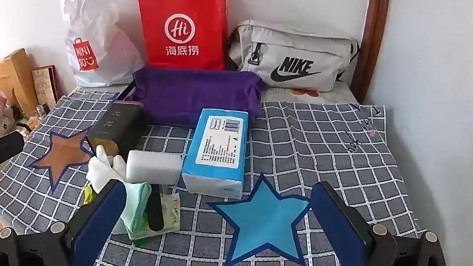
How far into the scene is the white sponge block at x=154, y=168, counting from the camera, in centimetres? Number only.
29.9
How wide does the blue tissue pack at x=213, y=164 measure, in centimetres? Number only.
8.9
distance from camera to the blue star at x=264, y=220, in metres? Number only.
0.293
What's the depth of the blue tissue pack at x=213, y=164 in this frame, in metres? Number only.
0.315
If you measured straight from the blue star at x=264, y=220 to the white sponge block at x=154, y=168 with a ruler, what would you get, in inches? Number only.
7.0
